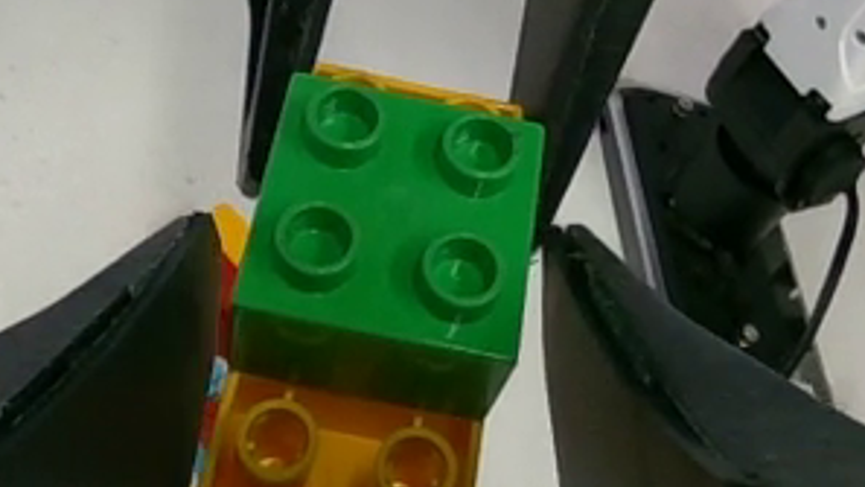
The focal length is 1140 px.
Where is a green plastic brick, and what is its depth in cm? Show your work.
Location: (382, 281)
Opposite edges: (360, 396), (424, 99)
Size in pixels = √((424 − 360)² + (396 − 99)²) = 304 px
True size ≈ 3.5 cm
Depth = focal length × true size / size in pixels = 1140 × 3.5 / 304 = 13.1 cm
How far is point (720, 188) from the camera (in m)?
0.636
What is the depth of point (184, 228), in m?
0.136
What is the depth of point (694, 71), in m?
0.784
